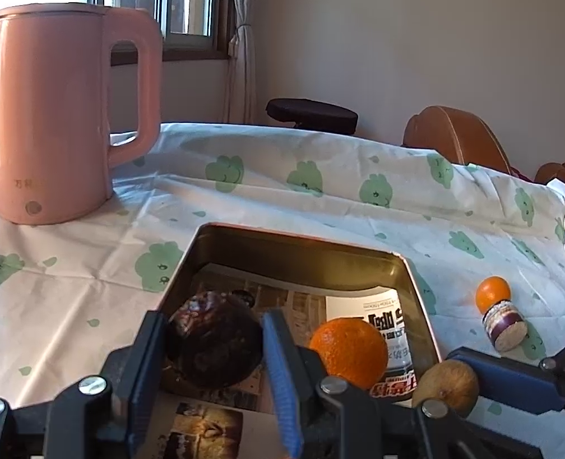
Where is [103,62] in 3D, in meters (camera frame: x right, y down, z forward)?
(-0.162, -0.163, 0.267)

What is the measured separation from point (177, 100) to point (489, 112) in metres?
2.19

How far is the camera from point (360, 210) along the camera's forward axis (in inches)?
15.37

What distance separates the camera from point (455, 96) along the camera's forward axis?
2.16m

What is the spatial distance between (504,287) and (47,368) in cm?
34.9

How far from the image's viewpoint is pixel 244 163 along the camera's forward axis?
40.3cm

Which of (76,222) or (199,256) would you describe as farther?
(76,222)

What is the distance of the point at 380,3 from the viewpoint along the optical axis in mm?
2004

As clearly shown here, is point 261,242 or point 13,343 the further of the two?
point 261,242

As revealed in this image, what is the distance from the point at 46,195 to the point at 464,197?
0.51 meters

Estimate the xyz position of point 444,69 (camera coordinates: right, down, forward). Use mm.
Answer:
(1231, -1128, 2101)

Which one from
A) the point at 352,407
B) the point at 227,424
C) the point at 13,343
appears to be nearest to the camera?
the point at 352,407

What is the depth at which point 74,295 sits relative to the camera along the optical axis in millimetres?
203

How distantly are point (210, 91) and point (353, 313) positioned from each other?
81.33 inches

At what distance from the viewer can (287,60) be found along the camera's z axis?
2344 millimetres

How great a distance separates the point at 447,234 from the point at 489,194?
0.14 m

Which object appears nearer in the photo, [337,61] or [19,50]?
[19,50]

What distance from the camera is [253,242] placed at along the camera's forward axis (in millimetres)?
243

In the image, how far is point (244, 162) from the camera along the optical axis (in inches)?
15.87

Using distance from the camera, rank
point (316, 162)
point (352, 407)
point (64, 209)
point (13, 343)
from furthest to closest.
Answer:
point (316, 162) > point (64, 209) > point (13, 343) > point (352, 407)

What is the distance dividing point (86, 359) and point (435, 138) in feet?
5.64

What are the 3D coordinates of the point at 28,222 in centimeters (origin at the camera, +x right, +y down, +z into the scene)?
(-24.1, -0.7, 26.2)

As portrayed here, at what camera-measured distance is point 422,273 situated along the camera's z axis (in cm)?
30.2
